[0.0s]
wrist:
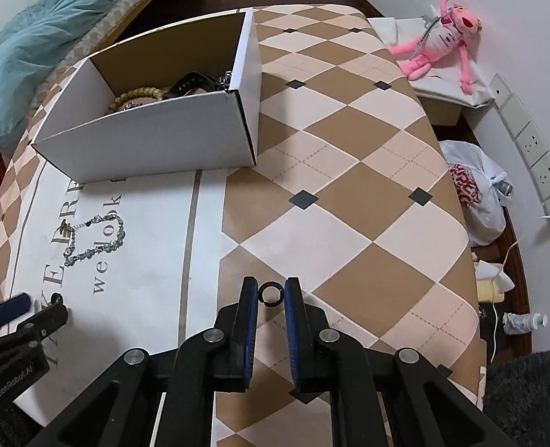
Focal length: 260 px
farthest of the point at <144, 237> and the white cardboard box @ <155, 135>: the point at <144, 237>
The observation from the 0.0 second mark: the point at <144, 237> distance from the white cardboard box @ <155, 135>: 73 millimetres
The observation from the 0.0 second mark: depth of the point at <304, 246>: 159 millimetres
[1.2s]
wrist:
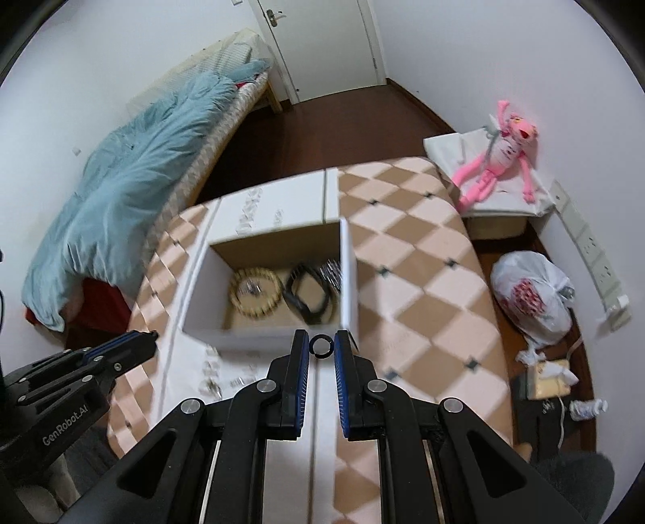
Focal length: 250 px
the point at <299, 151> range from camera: 1393 millimetres
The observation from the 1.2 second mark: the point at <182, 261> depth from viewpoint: 406 millimetres
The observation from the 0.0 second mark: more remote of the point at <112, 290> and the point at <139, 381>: the point at <112, 290>
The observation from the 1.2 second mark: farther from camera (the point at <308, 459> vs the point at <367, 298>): the point at <367, 298>
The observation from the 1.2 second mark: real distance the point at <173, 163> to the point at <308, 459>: 765 millimetres
